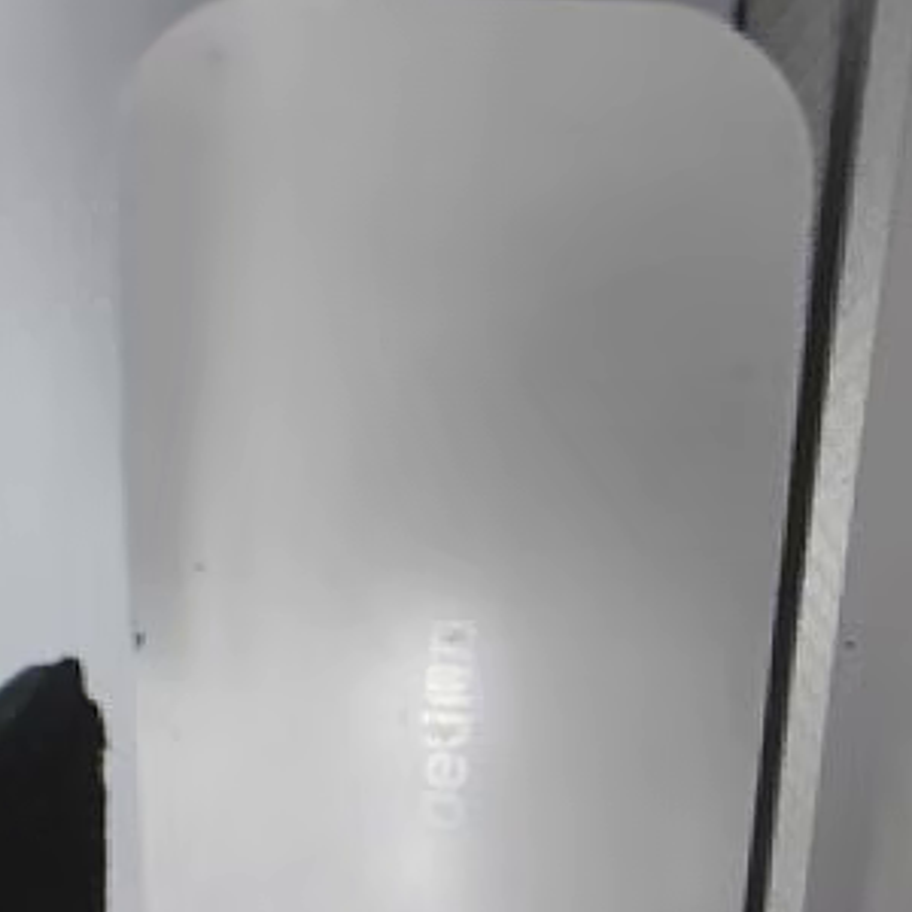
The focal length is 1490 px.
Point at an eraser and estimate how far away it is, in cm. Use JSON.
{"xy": [466, 588], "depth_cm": 14.5}
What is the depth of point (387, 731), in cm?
14.9
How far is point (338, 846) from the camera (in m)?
0.154
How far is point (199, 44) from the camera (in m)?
0.132
